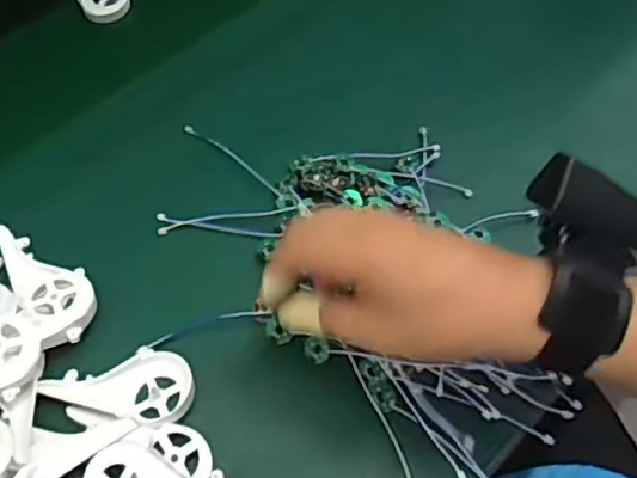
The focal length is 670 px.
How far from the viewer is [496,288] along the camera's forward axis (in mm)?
322

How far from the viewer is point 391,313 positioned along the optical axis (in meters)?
0.33

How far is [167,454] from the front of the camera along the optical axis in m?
0.40

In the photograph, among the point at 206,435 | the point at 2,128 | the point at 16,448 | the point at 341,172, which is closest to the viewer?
the point at 16,448

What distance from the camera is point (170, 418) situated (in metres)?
0.41

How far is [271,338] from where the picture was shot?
441mm

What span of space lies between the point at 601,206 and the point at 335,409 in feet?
0.63

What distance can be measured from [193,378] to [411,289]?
168 millimetres

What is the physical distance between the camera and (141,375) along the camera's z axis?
42.8 centimetres

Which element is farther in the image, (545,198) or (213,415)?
(213,415)

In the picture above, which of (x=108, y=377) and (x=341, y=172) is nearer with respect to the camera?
(x=108, y=377)

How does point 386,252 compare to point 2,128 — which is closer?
point 386,252

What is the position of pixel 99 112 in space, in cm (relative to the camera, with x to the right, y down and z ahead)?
(-19.7, -11.3, 58.1)

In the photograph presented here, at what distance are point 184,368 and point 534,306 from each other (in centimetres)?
21.5

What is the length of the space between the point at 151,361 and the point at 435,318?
0.19 m

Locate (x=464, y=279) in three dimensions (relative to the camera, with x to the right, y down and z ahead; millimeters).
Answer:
(66, 17, 322)

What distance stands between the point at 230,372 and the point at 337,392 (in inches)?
2.66

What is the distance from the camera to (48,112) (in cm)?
57.2

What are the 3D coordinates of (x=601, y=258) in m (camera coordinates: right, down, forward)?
(0.132, 0.008, 0.334)

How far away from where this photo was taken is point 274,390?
0.43 meters

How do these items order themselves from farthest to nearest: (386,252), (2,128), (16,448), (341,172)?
(2,128), (341,172), (16,448), (386,252)

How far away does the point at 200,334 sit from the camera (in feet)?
1.44

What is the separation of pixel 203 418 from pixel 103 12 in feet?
1.28
